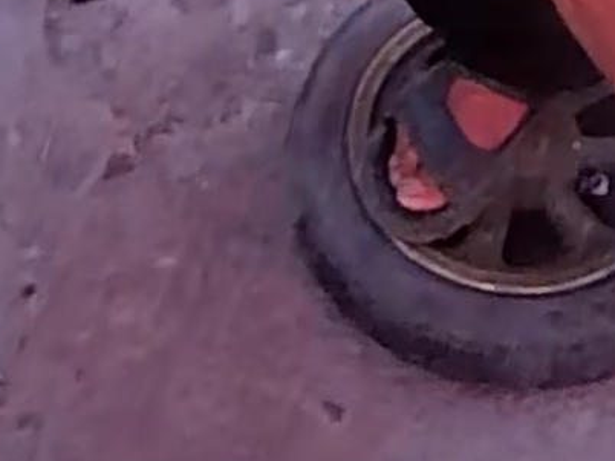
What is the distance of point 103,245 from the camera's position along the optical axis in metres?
1.028

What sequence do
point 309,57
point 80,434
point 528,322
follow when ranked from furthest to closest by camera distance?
point 309,57 → point 80,434 → point 528,322

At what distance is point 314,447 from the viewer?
0.924 metres

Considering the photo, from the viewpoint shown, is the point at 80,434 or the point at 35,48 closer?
the point at 80,434

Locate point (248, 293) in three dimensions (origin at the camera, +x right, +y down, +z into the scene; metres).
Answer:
(-0.049, 0.052, 0.975)

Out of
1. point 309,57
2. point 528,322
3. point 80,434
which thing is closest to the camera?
point 528,322

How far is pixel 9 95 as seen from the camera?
110.6 cm

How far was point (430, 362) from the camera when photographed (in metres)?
0.919

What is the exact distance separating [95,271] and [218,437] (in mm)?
190

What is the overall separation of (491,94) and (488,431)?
265 mm

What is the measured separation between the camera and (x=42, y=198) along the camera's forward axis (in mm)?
1056

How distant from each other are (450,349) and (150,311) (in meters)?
0.263

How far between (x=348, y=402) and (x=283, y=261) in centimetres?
13.1

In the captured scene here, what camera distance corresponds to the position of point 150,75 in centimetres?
109.9

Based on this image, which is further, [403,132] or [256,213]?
[256,213]

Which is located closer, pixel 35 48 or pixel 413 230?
pixel 413 230

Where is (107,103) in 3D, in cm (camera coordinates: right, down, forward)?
(-18.8, -12.1, 109.2)

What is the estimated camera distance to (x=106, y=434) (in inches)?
37.48

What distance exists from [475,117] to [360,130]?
12.2 cm

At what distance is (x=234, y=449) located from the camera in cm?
93.2

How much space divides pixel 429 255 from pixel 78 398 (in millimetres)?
314

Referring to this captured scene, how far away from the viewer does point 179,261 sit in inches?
39.65

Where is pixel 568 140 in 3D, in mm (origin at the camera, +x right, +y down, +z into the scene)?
(209, -72, 899)
